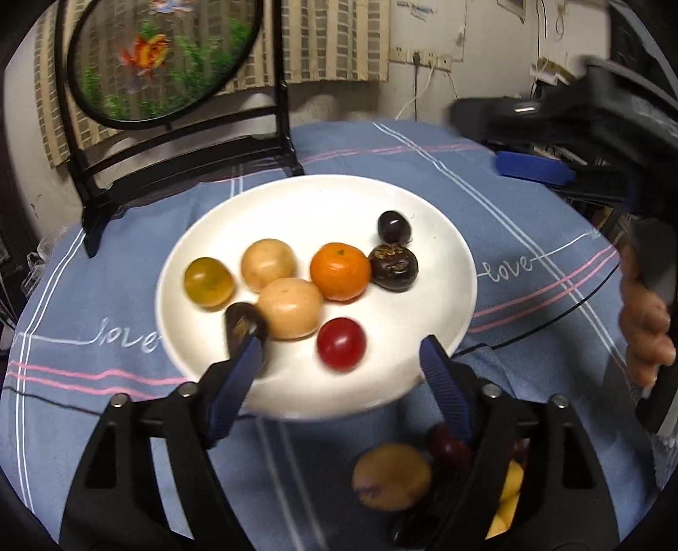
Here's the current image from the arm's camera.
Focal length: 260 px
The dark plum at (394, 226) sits 22.1 centimetres from the camera.
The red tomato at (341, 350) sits 14.2 centimetres from the camera.
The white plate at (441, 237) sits 22.1 centimetres from the camera.
